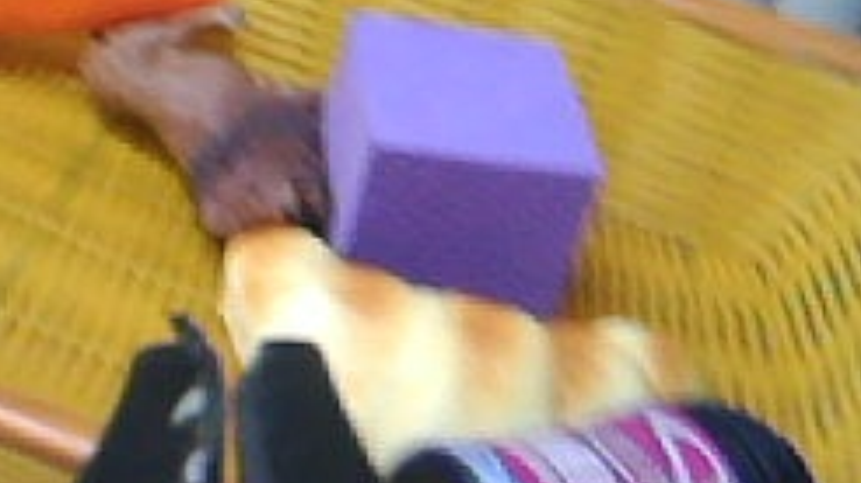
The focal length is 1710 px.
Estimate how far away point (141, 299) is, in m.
0.427
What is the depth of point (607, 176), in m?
0.515
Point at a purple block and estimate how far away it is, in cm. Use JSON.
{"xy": [463, 155], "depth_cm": 41.5}
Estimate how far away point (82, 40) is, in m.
0.532
